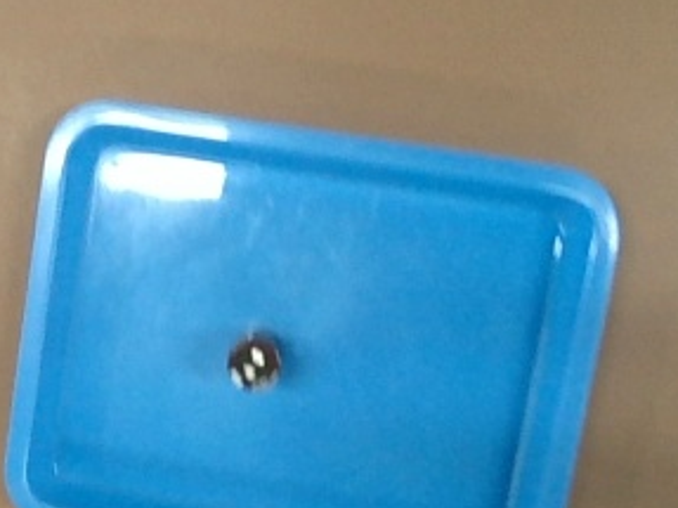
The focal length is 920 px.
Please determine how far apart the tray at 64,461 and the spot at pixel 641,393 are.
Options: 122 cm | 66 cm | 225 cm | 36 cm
36 cm
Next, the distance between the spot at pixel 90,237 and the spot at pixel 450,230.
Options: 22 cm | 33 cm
22 cm
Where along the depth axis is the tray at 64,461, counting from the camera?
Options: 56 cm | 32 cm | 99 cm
56 cm
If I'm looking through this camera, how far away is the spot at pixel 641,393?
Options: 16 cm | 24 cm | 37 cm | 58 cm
58 cm
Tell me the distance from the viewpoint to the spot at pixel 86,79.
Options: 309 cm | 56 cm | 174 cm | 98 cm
56 cm
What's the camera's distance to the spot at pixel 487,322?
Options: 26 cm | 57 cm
57 cm
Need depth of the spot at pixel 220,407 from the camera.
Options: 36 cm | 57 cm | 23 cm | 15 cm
57 cm
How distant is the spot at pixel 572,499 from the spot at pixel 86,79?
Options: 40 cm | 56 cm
40 cm
